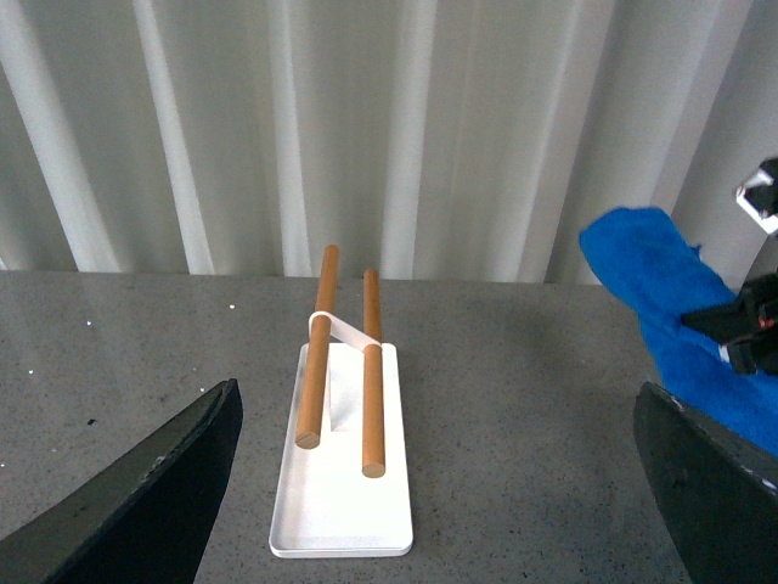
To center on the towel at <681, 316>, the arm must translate right.
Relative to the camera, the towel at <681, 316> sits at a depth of 12.3 inches.
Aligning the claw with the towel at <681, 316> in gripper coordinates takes 7.2 inches to the right and 3.8 inches down.
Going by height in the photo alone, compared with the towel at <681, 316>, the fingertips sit lower.
